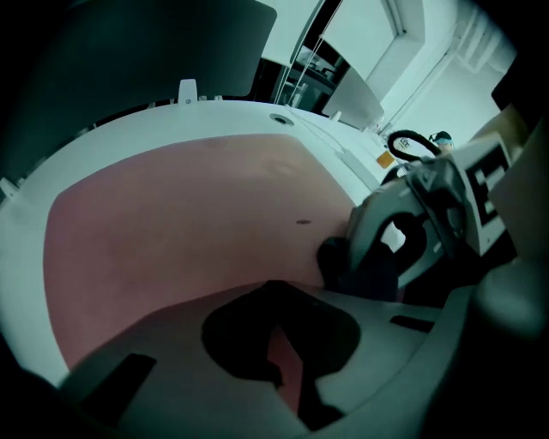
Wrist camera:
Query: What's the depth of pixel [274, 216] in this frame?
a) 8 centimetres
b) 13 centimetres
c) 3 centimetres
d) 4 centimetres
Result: b
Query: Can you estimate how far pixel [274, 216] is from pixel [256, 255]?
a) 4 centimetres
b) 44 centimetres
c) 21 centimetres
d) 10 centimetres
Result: a
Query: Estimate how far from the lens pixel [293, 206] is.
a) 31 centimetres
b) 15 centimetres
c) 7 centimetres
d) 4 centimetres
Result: b
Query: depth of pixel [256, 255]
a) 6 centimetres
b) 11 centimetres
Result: b
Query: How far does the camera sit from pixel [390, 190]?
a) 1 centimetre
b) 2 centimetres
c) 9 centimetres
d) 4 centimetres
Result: c
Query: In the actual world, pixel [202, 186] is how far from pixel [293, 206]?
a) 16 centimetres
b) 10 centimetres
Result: b
